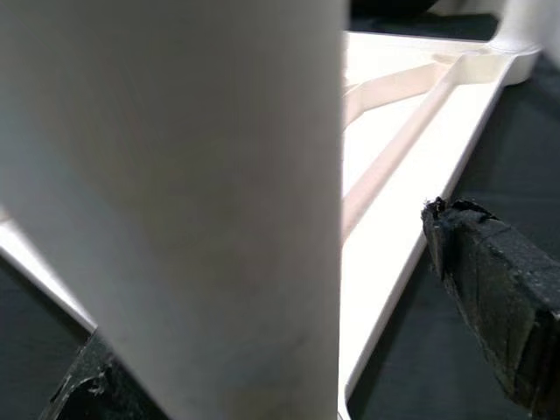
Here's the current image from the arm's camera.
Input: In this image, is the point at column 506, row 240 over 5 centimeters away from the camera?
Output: yes
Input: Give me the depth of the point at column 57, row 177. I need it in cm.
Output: 6.1 centimeters
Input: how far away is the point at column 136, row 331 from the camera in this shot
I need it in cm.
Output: 6.2 centimeters
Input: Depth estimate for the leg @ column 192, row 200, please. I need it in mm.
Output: 62 millimeters
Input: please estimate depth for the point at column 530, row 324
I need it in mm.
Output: 61 millimeters
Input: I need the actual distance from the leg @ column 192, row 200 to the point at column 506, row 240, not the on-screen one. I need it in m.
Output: 0.065 meters
